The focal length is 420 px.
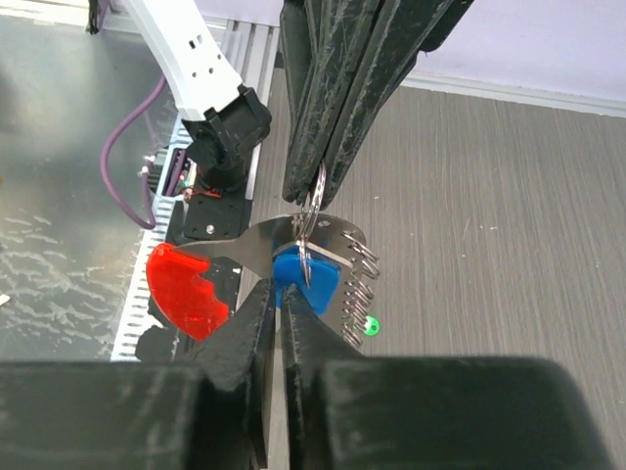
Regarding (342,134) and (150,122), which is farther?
(150,122)

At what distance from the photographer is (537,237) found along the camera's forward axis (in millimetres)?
602

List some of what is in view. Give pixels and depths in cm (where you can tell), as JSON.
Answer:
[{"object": "blue key", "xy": [317, 275], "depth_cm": 13.8}, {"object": "chain", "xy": [354, 284]}, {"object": "silver ring", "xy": [311, 208]}]

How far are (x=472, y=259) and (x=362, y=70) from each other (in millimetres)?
507

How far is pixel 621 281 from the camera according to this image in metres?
0.590

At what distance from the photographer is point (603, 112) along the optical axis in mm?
744

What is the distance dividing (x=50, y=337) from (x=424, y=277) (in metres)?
0.451

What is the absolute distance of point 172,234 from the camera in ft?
1.718

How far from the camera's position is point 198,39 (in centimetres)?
40.2

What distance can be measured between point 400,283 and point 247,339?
47.2cm

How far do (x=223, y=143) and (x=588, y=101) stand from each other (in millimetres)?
667

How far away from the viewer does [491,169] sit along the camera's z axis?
2.111 feet

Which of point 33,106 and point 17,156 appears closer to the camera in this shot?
point 17,156

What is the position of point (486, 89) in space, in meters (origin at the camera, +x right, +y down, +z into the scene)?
(0.297, -0.250, 0.748)

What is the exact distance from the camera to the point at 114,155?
565 millimetres

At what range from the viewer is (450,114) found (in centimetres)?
68.2

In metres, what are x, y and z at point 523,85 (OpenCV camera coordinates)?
(0.374, -0.266, 0.778)
